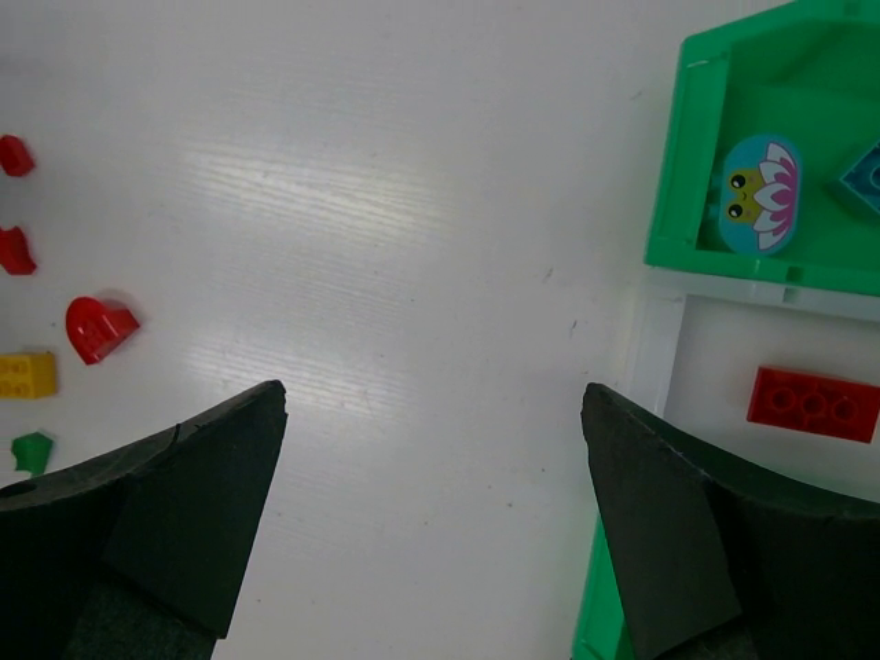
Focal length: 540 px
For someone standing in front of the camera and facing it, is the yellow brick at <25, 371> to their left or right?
Right
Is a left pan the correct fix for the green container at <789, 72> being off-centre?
No
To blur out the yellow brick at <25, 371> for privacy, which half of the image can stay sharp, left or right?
Right
